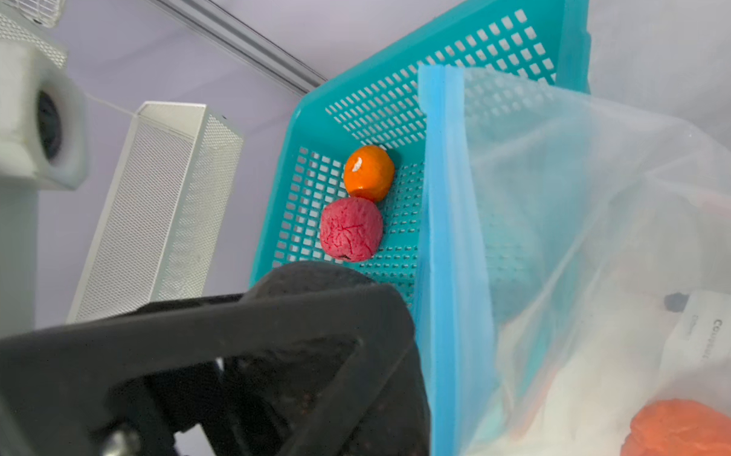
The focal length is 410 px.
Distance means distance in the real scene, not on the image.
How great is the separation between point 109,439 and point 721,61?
1.120ft

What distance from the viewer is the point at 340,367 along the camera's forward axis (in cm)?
10.3

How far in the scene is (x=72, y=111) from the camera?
0.133 m

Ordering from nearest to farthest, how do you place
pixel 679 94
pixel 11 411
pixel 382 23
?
pixel 11 411 → pixel 679 94 → pixel 382 23

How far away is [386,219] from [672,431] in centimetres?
34.1

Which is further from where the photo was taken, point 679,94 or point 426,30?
point 426,30

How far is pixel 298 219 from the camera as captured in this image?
485 millimetres

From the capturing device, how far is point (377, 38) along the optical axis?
0.571 meters

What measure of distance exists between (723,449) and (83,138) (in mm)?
270

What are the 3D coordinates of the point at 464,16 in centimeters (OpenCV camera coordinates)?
(7.2, -13.9, 28.9)

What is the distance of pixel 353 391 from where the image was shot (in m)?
0.095

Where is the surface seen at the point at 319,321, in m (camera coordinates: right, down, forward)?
(-0.010, 0.021, 0.095)

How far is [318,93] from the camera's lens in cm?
45.1

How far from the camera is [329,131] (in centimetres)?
49.8

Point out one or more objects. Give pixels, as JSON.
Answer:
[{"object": "zipper", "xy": [449, 280]}, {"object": "zip-top bag", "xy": [631, 205]}]

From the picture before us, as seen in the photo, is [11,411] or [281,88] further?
[281,88]

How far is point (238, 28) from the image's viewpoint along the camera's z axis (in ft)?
2.071

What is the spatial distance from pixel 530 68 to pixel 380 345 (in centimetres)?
27.1
